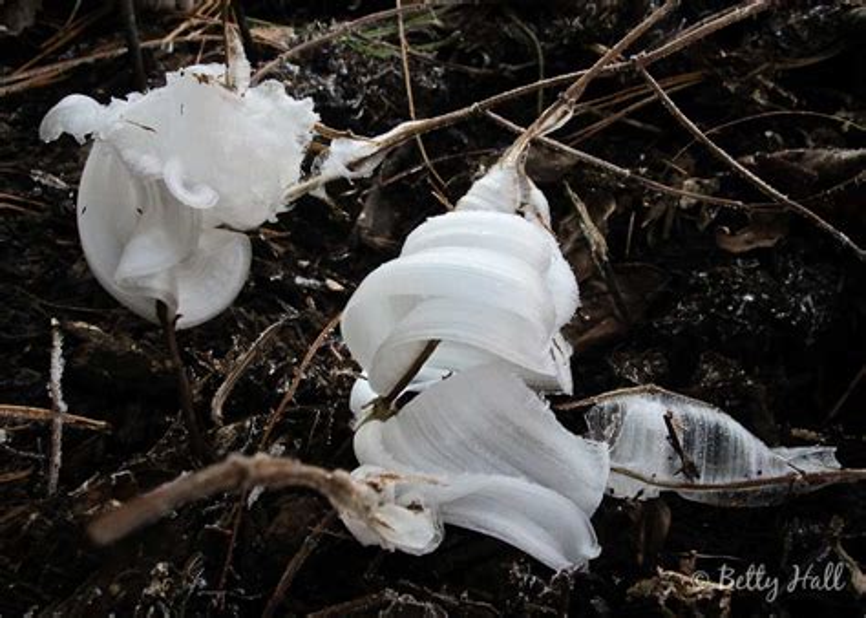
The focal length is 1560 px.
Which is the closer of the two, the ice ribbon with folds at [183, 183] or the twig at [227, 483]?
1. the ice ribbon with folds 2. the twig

2. the twig

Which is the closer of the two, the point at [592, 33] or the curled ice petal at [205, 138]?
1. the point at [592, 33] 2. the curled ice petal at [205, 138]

2. the curled ice petal at [205, 138]

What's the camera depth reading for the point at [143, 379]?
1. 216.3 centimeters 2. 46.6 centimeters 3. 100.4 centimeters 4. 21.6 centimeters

2. 46.6 centimeters

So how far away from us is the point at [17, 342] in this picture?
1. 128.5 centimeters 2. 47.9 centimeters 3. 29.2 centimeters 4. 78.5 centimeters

2. 47.9 centimeters

